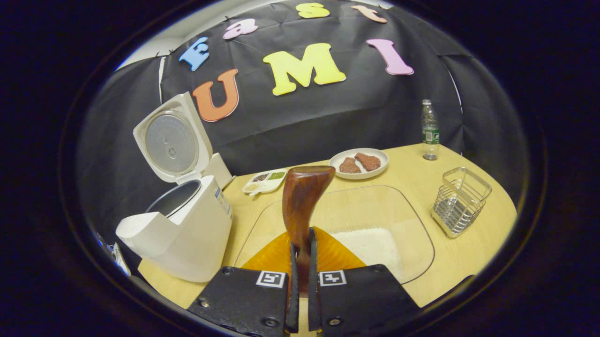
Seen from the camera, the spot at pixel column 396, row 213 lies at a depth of 0.260 meters.
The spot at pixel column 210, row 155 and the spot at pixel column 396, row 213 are 0.451 meters apart.
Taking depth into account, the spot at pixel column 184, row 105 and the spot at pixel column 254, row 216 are 0.370 meters apart.
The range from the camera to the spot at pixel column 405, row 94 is 0.527 meters.
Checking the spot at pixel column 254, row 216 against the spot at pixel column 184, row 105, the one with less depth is the spot at pixel column 184, row 105.
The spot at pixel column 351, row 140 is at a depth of 0.676 meters.
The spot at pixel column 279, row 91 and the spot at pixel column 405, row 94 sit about 0.638 meters from each other.
